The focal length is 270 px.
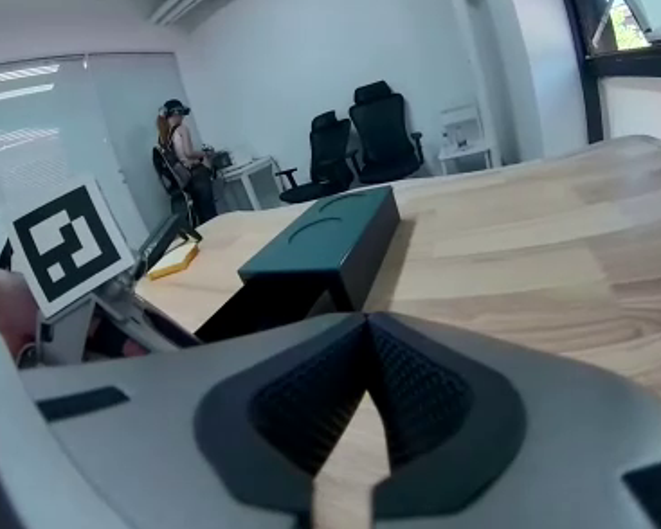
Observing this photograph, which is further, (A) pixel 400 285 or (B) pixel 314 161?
(B) pixel 314 161

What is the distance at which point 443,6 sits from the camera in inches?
57.02

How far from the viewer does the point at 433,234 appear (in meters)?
0.392

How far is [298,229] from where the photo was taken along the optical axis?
0.411 meters

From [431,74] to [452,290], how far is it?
7.769 feet

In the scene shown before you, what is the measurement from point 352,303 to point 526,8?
1.497 meters

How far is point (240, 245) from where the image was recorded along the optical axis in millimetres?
661

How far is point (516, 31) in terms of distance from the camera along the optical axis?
82.2cm

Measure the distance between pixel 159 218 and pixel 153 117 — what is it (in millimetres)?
1099

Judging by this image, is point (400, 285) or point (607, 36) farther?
point (607, 36)

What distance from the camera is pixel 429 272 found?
324mm

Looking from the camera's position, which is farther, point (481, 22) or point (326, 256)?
point (481, 22)

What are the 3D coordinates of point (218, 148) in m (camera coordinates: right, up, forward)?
(-1.448, 1.377, 3.127)

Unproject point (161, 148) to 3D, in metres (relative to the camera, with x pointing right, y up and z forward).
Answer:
(-1.666, 1.003, 2.282)

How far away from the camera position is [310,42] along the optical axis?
203.0 centimetres

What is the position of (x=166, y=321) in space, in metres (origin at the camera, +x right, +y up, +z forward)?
(-0.139, -0.054, 0.229)

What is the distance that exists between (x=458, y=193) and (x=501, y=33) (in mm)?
1609

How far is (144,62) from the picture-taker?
2.195 meters

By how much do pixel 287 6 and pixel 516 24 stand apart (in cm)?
225.3

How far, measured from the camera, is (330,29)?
6.229 feet

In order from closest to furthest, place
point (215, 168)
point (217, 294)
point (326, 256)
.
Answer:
point (326, 256) < point (217, 294) < point (215, 168)

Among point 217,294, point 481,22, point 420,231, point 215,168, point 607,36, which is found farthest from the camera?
point 215,168

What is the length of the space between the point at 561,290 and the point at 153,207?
323.4 centimetres
